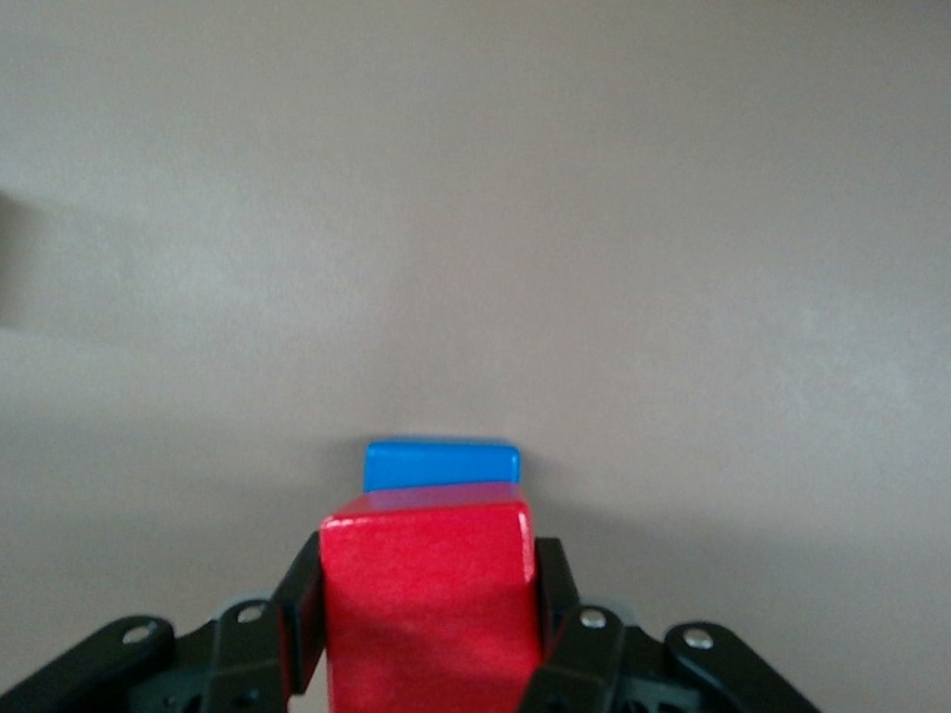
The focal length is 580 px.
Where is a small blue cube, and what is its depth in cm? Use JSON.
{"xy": [442, 462], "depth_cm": 18.6}
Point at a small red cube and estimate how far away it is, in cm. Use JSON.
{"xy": [428, 602], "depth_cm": 14.0}
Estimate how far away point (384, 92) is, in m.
0.24
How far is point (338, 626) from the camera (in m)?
0.14
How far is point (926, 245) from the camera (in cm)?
24.3
